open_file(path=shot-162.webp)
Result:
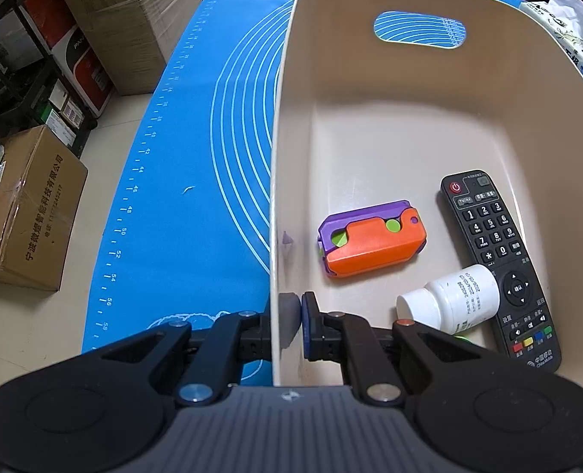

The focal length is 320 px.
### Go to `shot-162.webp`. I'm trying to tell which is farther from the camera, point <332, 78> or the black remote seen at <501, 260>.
Point <332, 78>.

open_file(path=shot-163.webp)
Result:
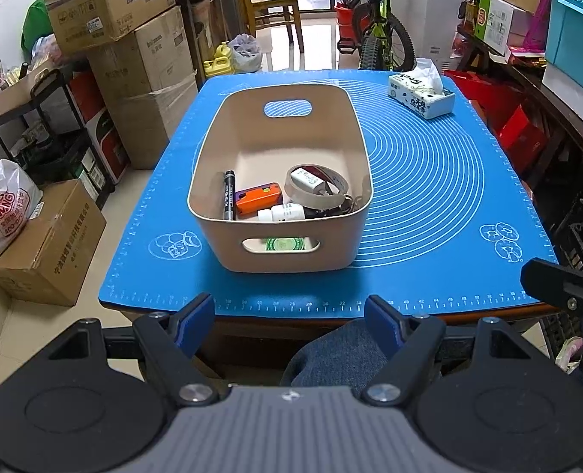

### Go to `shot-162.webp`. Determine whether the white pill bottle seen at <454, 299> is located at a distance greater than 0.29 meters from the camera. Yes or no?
No.

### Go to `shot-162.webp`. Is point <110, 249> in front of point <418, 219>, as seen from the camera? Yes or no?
No.

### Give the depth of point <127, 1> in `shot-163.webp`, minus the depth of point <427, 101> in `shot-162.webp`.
0.467 meters.

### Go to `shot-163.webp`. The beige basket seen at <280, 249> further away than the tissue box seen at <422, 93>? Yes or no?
No.

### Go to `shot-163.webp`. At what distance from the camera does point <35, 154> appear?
0.909 meters.

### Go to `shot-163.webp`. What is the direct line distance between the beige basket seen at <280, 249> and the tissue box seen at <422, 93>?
0.476 meters.

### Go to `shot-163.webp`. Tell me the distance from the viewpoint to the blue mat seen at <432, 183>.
0.488 meters.

